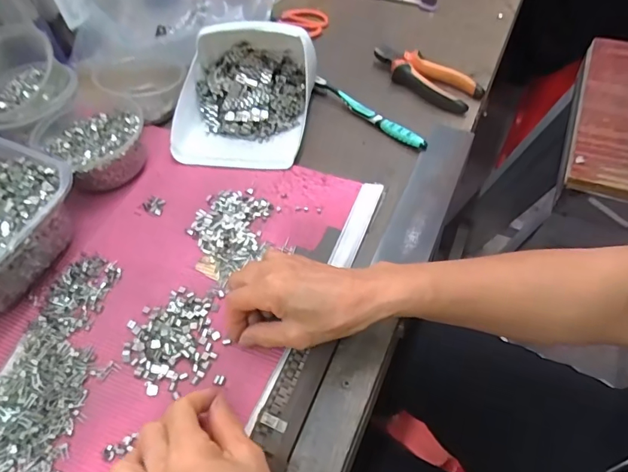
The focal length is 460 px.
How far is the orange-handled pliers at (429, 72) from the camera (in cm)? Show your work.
Edges: (375, 48), (479, 100)
True size parallel to the image plane ~ 14.8 cm
Apparent size = sqrt((479 - 375)**2 + (100 - 48)**2) = 116 px
Distance = focal length * true size / apparent size = 460 * 14.8 / 116 = 58.7 cm
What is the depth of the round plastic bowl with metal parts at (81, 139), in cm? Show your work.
Edges: (63, 107), (139, 172)
True size parallel to the image plane ~ 11.3 cm
Apparent size = sqrt((139 - 63)**2 + (172 - 107)**2) = 100 px
Distance = focal length * true size / apparent size = 460 * 11.3 / 100 = 52.0 cm
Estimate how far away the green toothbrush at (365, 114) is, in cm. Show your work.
Edges: (315, 83), (425, 148)
True size parallel to the image plane ~ 15.6 cm
Apparent size = sqrt((425 - 315)**2 + (148 - 83)**2) = 128 px
Distance = focal length * true size / apparent size = 460 * 15.6 / 128 = 56.1 cm
